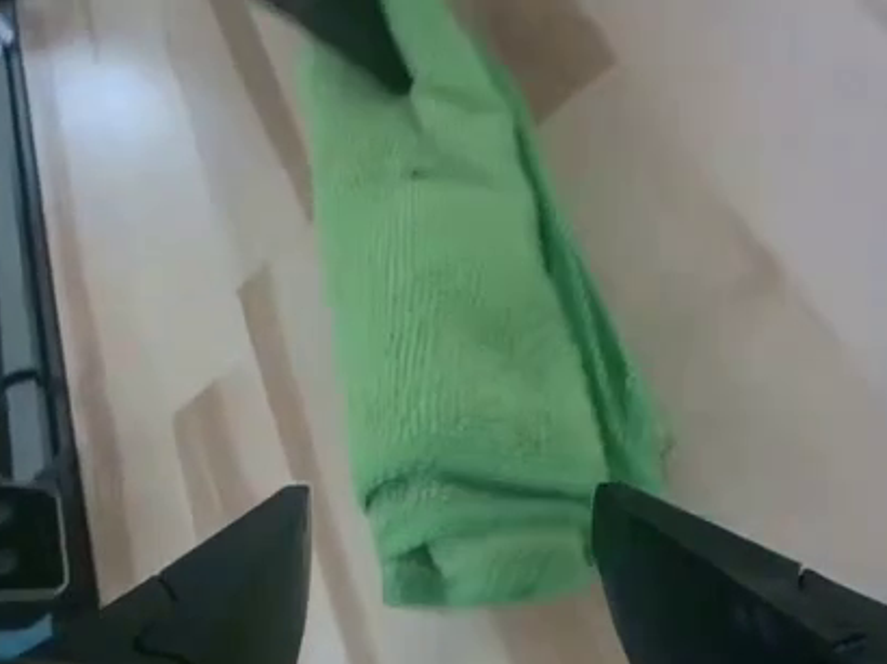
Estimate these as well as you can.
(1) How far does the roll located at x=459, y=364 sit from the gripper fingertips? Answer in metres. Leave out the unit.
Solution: 0.04
